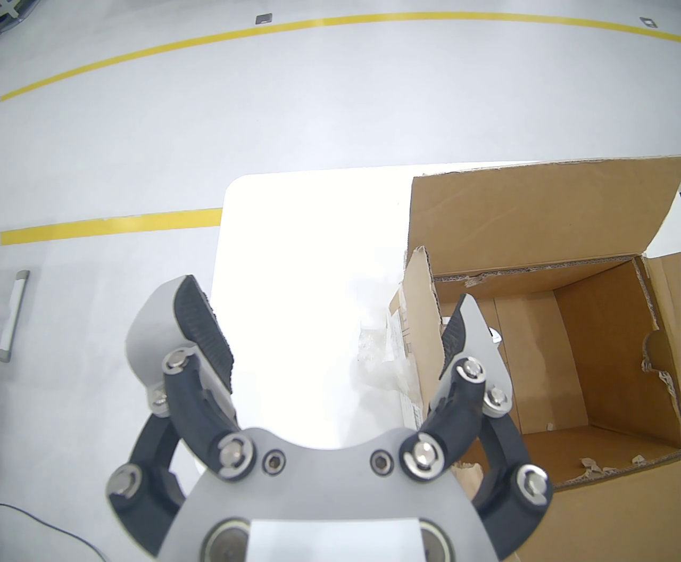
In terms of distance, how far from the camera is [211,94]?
1.473 metres

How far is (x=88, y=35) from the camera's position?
1811mm

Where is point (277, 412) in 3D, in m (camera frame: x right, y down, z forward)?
(-0.090, 0.217, 0.419)

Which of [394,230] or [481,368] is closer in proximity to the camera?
[481,368]

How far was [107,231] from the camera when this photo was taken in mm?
1284

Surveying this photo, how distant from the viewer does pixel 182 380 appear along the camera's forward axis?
7.1cm

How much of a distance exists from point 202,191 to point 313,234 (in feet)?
3.527

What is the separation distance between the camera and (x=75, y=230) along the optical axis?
4.279 feet

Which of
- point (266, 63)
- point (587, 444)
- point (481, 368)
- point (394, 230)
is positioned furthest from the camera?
point (266, 63)

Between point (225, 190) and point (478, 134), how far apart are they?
1.325 m

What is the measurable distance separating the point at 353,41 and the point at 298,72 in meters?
0.416

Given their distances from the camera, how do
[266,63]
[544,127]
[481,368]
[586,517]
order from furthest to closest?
[266,63], [544,127], [586,517], [481,368]

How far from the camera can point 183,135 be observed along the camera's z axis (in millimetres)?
1404

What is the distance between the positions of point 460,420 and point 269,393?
41.3 centimetres

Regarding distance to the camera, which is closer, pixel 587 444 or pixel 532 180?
pixel 532 180

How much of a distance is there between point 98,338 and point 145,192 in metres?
0.781

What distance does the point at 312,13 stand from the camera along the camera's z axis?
161.2cm

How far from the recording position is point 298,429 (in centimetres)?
40.9

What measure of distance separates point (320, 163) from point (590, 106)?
1553 millimetres

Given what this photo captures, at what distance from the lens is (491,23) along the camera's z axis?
1479 millimetres

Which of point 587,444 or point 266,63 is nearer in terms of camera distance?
point 587,444

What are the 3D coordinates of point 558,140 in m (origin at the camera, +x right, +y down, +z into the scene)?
(1.164, -0.729, 1.207)

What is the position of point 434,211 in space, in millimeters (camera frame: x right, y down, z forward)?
(102, -70, 246)
